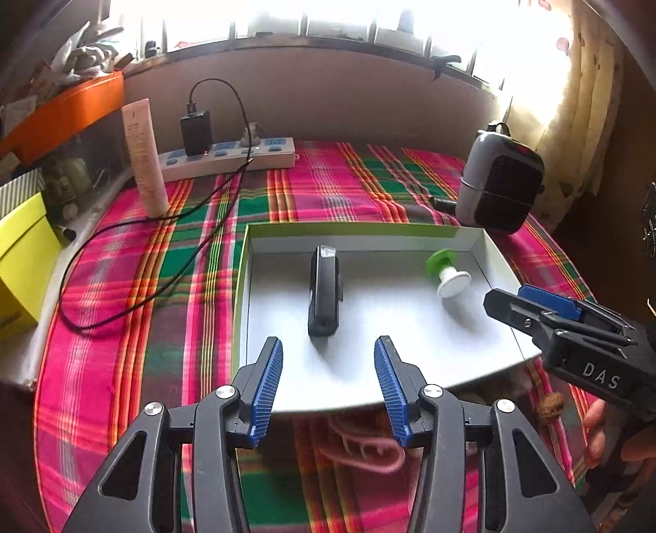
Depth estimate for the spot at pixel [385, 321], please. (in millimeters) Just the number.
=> 190
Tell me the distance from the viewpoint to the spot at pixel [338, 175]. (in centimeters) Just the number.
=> 34.2
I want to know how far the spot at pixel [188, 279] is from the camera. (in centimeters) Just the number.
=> 19.9
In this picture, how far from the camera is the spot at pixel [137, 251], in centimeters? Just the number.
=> 21.3
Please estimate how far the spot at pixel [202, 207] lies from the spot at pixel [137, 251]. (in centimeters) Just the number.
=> 9.5
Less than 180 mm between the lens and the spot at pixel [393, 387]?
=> Yes
